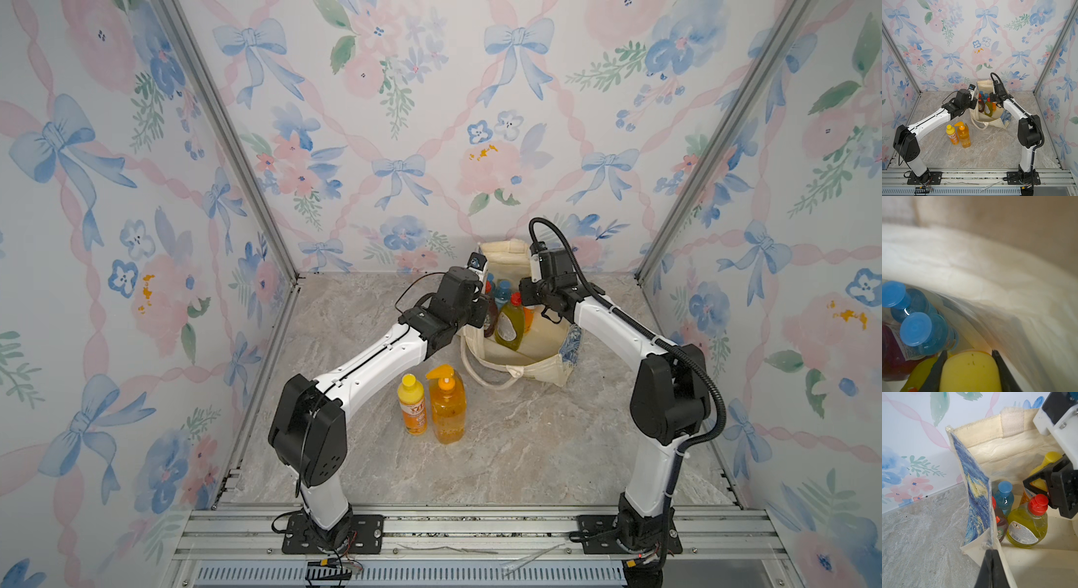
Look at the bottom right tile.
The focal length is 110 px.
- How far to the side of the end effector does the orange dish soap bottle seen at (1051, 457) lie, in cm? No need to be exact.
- right by 10 cm
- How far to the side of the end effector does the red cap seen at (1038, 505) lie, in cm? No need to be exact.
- right by 7 cm
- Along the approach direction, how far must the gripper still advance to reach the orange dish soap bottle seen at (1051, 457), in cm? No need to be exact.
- 12 cm
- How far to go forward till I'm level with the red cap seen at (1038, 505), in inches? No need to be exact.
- 3 in
